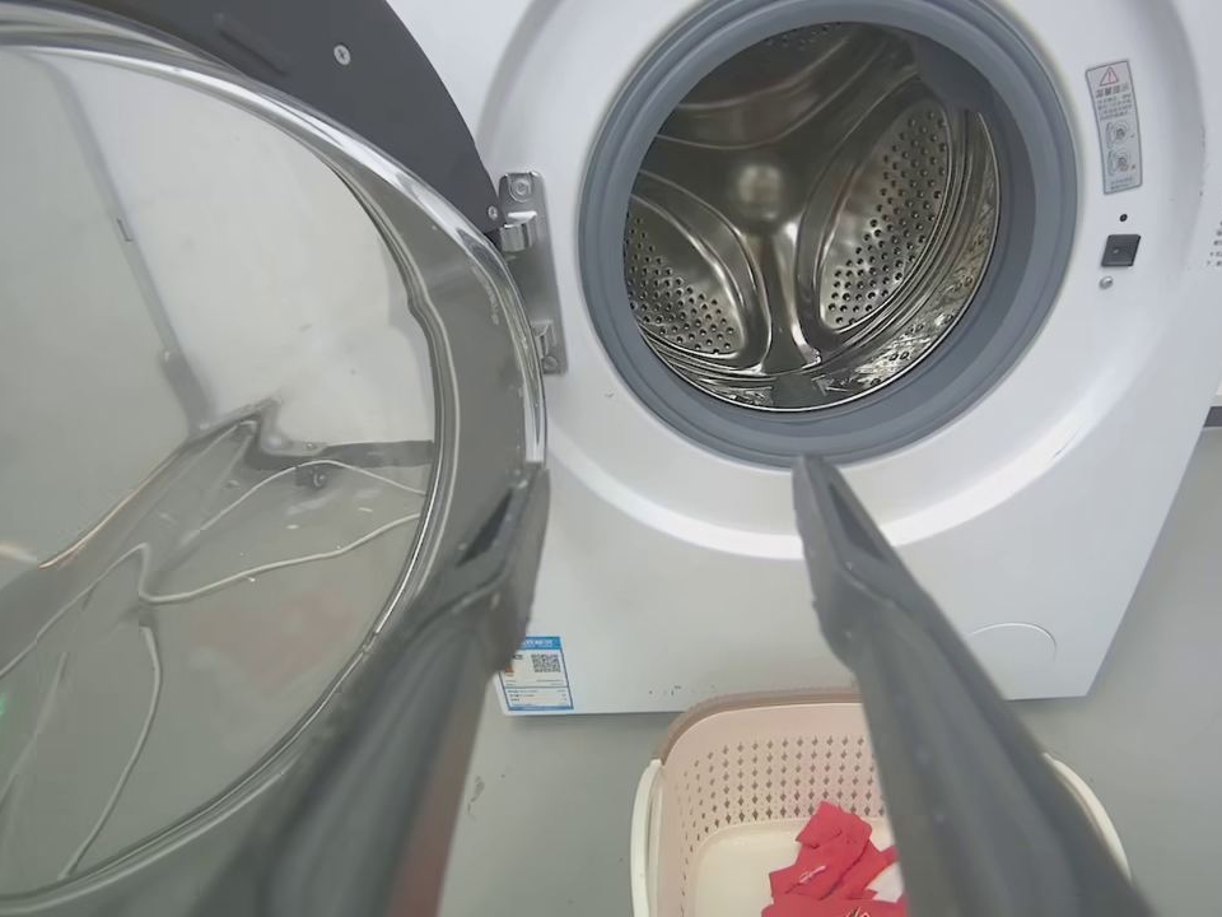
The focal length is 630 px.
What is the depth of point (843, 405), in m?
0.530
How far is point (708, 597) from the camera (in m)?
0.563
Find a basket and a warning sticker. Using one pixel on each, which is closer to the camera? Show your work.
Basket: at (765, 755), depth ~ 53.7 cm
Warning sticker: at (1110, 84), depth ~ 37.9 cm
Compare the depths: 37.9 < 53.7
Closer: warning sticker
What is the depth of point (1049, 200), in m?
0.413
